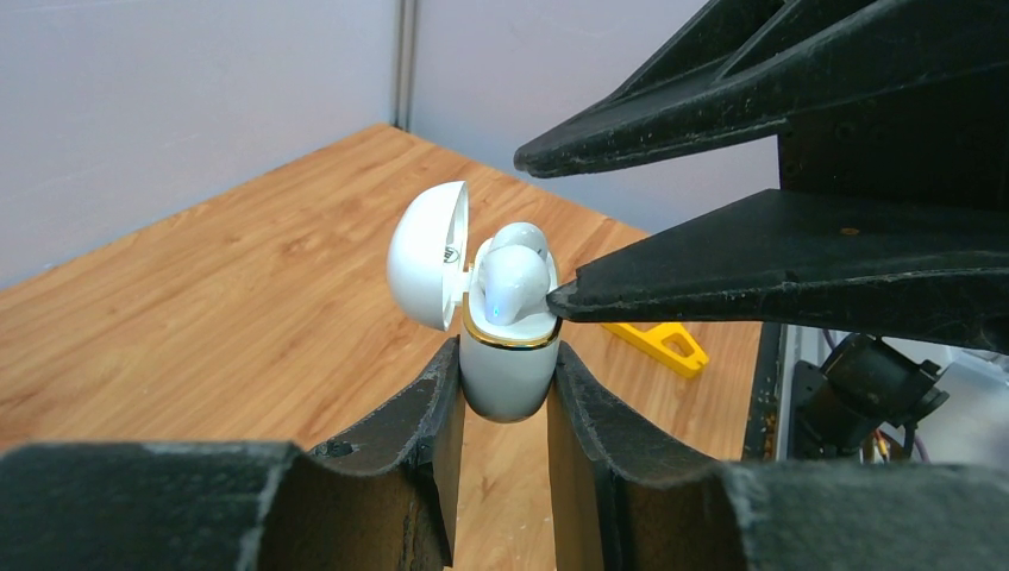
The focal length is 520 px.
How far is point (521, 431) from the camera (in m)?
0.487
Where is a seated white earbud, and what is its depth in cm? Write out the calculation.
Location: (516, 274)
Opposite edges: (513, 245), (518, 316)
Apparent span = √((518 − 513)² + (316 − 245)²) = 71 px
Real span ≈ 1.6 cm
Depth = focal length × real span / apparent span = 520 × 1.6 / 71 = 11.7 cm
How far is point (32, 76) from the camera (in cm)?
45.2
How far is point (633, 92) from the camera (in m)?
0.111
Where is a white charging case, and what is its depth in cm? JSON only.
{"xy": [506, 353], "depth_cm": 10.6}
